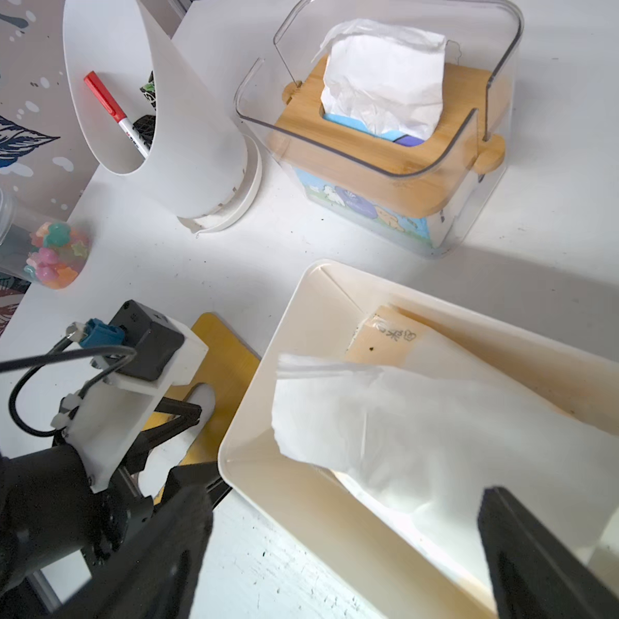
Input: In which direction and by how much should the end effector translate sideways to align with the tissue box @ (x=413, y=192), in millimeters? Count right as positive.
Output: 45
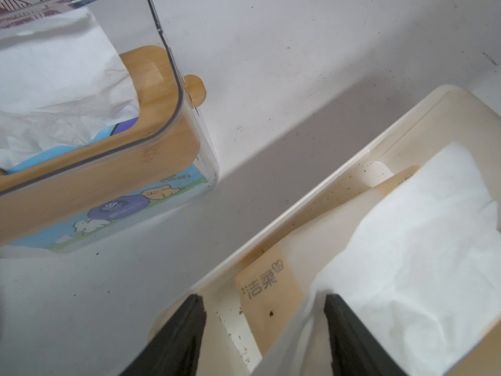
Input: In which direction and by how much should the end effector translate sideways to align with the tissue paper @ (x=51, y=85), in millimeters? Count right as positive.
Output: -120
